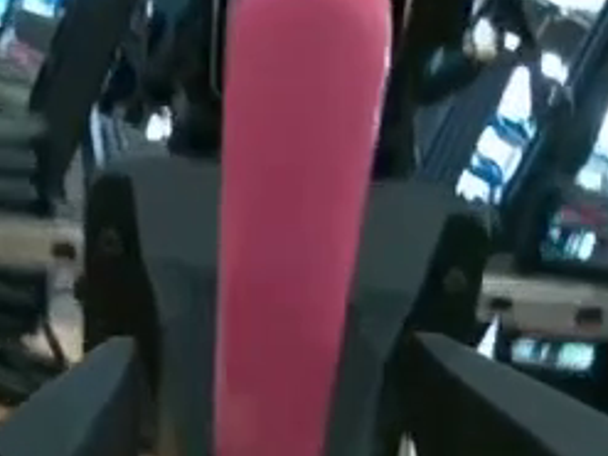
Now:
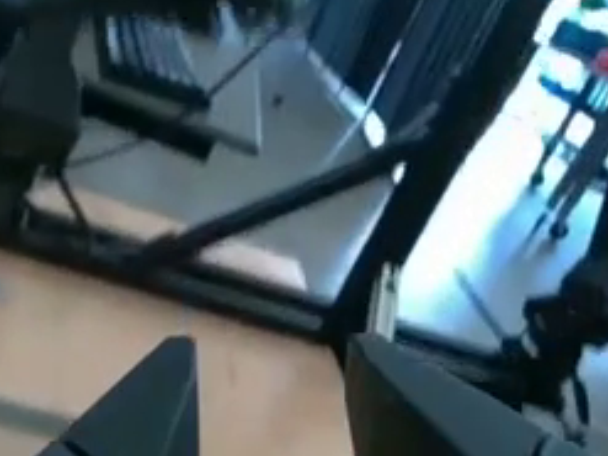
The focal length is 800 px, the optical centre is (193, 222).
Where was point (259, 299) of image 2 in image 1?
out of view
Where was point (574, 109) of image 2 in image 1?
hidden
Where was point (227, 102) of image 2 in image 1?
hidden
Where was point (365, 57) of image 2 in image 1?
hidden
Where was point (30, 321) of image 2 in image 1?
out of view
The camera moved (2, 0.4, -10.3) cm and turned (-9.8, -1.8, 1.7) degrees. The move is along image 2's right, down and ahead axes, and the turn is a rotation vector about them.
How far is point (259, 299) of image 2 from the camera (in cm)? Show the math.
In image 1: out of view, so can't triangulate
Depth: about 80.7 cm
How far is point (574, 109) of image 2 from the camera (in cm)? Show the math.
In image 1: hidden, so can't triangulate
Depth: about 450.0 cm
